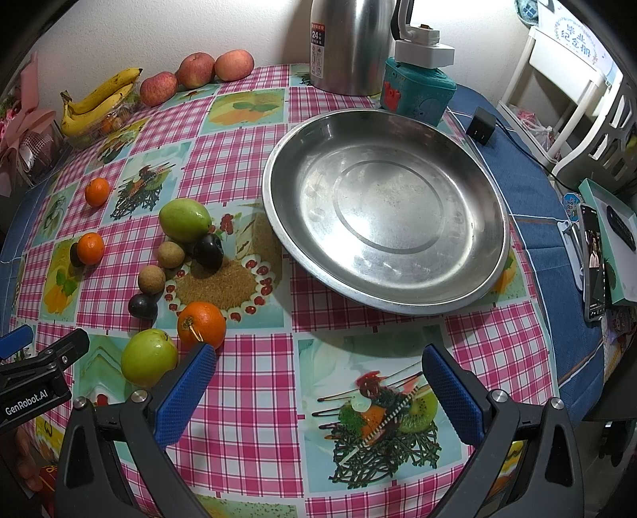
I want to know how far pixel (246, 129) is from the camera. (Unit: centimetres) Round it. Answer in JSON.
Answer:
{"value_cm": 26}
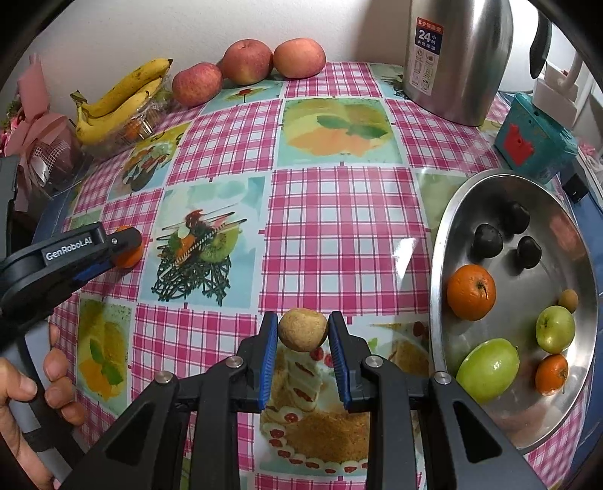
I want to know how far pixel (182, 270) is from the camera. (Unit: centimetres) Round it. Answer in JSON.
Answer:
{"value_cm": 18}
